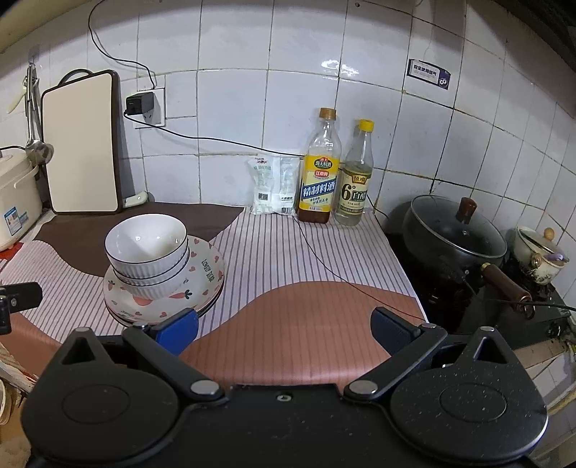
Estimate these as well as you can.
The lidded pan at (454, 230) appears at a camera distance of 17.7 in.
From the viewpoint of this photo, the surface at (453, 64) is 17.1 in away.
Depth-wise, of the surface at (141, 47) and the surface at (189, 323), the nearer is the surface at (189, 323).
